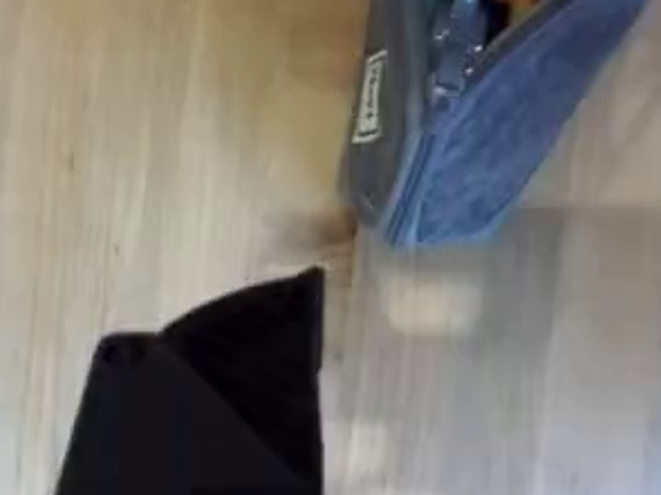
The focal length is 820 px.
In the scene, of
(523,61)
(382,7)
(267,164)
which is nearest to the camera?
(523,61)

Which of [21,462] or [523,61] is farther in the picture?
[21,462]

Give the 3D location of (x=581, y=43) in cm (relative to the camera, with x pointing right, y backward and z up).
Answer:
(9.5, -31.2, 7.7)

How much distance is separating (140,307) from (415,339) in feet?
0.443

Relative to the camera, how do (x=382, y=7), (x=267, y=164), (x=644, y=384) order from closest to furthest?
(x=382, y=7) → (x=644, y=384) → (x=267, y=164)

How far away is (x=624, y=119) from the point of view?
36.3 cm

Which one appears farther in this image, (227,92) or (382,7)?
(227,92)

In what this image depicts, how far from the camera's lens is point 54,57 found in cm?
41.2

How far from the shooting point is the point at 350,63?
0.386 m

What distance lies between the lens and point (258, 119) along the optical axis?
0.392 m

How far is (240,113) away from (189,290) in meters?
0.089

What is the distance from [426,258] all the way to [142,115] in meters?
0.156

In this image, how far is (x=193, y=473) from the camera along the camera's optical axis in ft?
0.373

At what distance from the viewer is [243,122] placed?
1.291 ft

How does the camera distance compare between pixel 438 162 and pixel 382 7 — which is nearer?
pixel 438 162

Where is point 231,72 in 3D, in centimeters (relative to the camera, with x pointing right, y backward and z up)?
(-4.8, -39.6, 8.4)

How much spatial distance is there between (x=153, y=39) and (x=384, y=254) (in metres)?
0.156

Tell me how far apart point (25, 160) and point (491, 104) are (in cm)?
24.3

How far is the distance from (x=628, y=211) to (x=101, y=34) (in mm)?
266

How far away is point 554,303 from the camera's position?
36.4cm

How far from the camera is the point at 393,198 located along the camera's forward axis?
1.012 ft

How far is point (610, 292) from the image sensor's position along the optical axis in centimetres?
36.0

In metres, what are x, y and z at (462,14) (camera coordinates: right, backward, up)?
(0.046, -0.288, 0.082)
